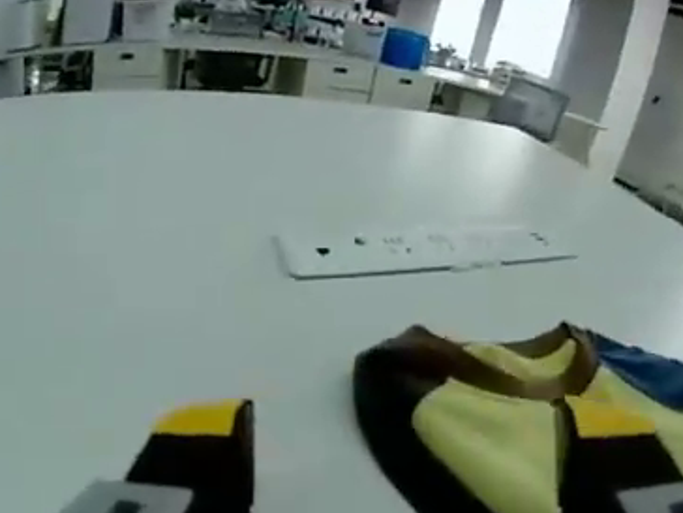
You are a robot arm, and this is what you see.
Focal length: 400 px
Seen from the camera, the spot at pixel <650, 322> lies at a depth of 27.4 centimetres.
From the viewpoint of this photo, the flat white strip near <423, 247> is 32.6 centimetres away.
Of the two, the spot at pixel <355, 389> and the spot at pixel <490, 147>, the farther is the spot at pixel <490, 147>.
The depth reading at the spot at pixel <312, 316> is 23.5 centimetres.
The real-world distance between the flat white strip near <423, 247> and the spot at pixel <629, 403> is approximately 20.5 centimetres.
